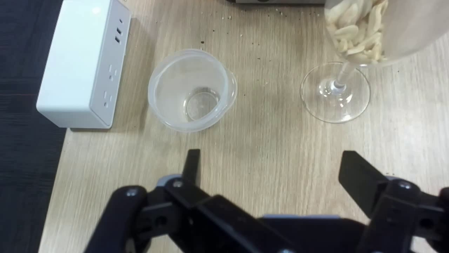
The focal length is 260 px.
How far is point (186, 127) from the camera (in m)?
0.280
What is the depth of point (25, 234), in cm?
120.3
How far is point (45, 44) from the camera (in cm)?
146.8
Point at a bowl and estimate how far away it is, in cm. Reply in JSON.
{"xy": [191, 91], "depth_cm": 33.8}
